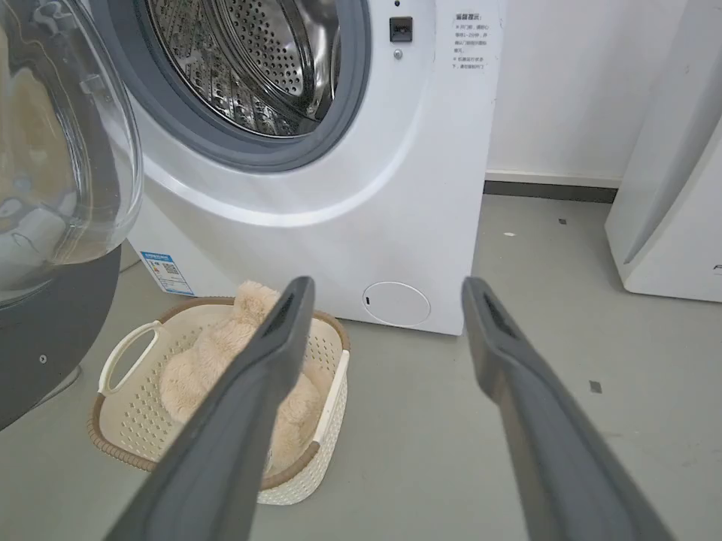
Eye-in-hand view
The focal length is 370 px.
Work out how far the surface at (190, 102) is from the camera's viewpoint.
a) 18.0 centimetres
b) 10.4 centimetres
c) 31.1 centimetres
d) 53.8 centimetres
d
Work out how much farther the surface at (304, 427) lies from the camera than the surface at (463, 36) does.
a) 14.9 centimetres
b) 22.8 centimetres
a
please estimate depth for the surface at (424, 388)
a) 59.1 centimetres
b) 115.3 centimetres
a
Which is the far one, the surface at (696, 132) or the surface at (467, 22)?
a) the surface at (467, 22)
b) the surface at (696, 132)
b
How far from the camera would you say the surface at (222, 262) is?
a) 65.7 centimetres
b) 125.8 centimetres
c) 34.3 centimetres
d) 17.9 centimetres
a
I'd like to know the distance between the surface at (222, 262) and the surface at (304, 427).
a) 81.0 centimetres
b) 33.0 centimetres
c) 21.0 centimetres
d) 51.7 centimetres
b
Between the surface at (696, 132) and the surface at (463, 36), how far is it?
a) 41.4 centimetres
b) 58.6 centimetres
a
